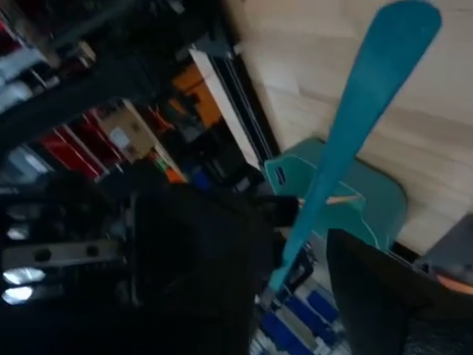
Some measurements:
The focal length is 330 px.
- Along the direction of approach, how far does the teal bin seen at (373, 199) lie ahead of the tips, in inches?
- 10.6 in
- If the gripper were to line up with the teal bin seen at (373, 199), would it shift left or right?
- right
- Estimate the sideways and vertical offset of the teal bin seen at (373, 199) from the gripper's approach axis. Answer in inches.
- right 4.5 in; down 3.7 in
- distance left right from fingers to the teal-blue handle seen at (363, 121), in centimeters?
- right 1.8 cm
